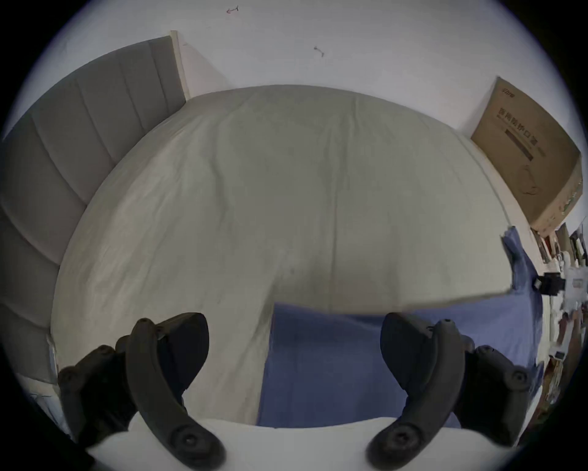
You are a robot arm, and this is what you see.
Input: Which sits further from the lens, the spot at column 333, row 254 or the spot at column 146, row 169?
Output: Between the spot at column 146, row 169 and the spot at column 333, row 254, the more distant from the lens is the spot at column 146, row 169.
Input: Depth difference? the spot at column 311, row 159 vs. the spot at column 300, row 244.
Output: Relative to the spot at column 300, row 244, the spot at column 311, row 159 is further back by 0.073 m.
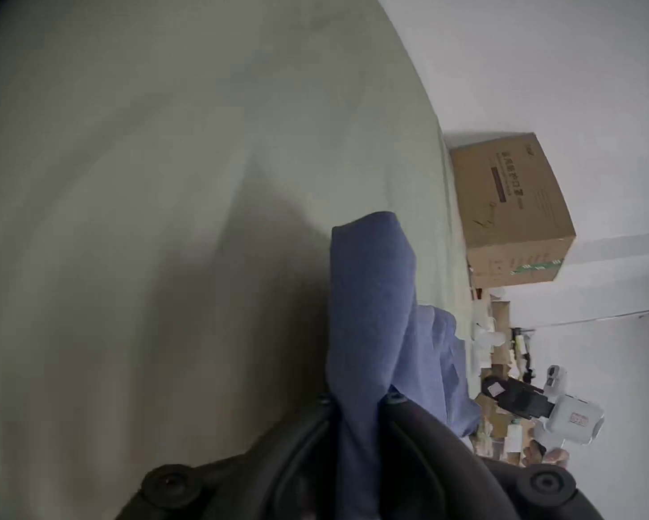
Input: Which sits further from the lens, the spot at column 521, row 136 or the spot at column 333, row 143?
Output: Between the spot at column 333, row 143 and the spot at column 521, row 136, the more distant from the lens is the spot at column 521, row 136.
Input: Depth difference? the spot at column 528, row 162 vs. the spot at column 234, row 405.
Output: Relative to the spot at column 234, row 405, the spot at column 528, row 162 is further back by 0.790 m.
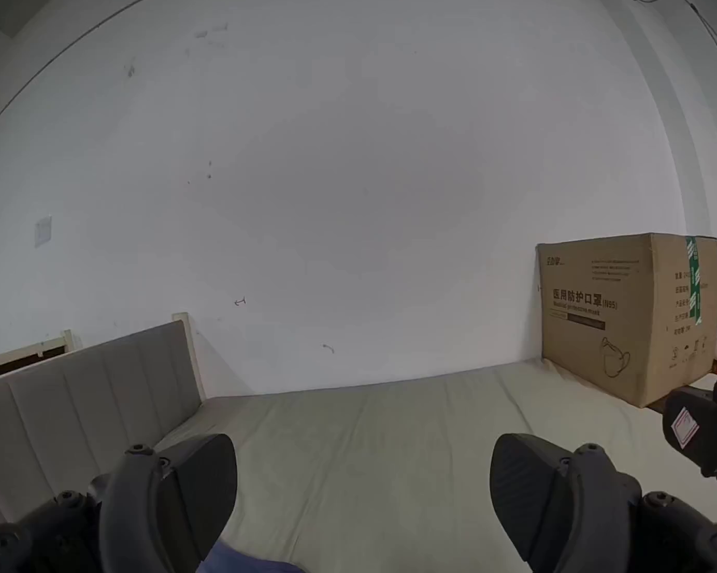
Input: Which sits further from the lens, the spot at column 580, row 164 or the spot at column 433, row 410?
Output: Between the spot at column 433, row 410 and the spot at column 580, row 164, the more distant from the lens is the spot at column 580, row 164.
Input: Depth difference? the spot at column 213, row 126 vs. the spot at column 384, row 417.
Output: Relative to the spot at column 384, row 417, the spot at column 213, row 126 is further back by 0.259 m.
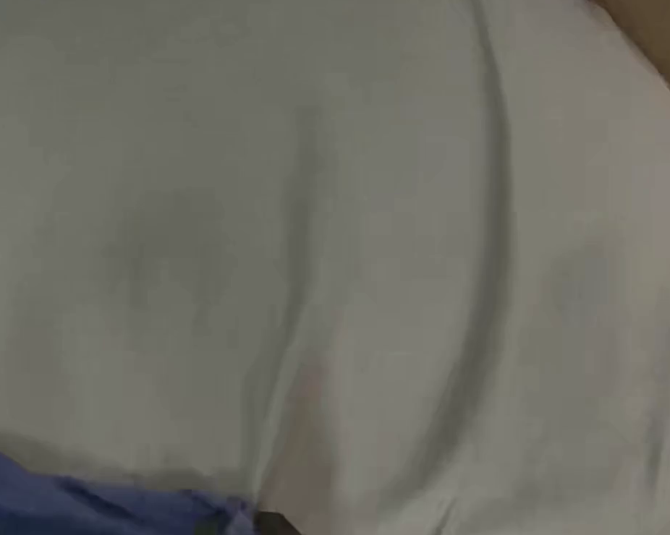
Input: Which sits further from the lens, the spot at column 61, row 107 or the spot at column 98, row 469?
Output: Between the spot at column 98, row 469 and the spot at column 61, row 107, the more distant from the lens is the spot at column 61, row 107.
